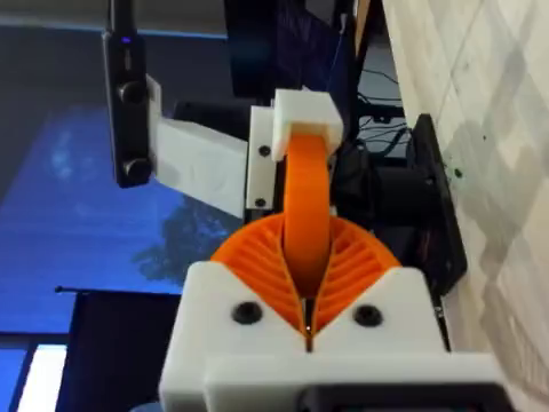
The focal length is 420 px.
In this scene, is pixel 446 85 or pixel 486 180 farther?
pixel 446 85

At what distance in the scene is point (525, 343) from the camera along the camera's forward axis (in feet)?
0.92

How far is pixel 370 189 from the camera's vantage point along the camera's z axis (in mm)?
410

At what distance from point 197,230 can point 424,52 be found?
222.5 cm

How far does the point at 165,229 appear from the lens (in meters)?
2.59

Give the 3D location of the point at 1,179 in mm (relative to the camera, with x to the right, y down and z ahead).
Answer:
(-1697, -169, 2703)

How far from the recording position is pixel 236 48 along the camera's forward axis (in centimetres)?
176.5

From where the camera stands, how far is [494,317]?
1.046 feet

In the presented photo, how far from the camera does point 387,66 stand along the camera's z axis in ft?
8.59

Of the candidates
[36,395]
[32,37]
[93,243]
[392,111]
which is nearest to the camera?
[392,111]

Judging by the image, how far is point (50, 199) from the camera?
265.5 cm

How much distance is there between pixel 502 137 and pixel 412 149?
17.4 cm

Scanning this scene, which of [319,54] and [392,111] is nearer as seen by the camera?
[319,54]

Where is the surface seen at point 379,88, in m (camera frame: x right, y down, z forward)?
(0.652, -0.731, 2.562)

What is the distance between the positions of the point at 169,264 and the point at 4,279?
891mm

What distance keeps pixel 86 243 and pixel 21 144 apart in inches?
34.77

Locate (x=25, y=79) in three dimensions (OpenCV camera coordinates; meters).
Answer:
(-1.791, -0.915, 3.109)

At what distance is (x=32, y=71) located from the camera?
3150 millimetres

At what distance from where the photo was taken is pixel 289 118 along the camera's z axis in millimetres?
230

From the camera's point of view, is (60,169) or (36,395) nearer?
(36,395)

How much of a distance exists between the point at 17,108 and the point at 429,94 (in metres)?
3.21

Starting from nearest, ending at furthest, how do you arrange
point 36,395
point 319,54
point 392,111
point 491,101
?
1. point 491,101
2. point 319,54
3. point 392,111
4. point 36,395

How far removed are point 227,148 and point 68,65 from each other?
3.41 meters
